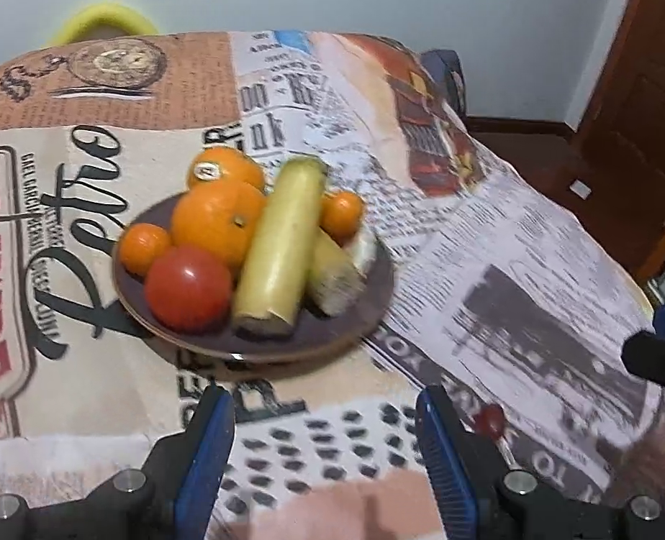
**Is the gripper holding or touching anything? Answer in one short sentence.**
No, the gripper is open and isn't holding anything.

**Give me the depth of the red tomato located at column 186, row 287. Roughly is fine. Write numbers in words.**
twenty-three centimetres

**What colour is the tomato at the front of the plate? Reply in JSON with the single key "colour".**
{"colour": "red"}

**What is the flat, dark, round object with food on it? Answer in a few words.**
A plate

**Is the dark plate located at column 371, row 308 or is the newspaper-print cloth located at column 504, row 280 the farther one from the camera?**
the newspaper-print cloth

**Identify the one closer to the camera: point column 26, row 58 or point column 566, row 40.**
point column 26, row 58

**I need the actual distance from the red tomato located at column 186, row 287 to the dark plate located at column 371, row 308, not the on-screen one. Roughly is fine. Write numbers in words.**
twelve centimetres

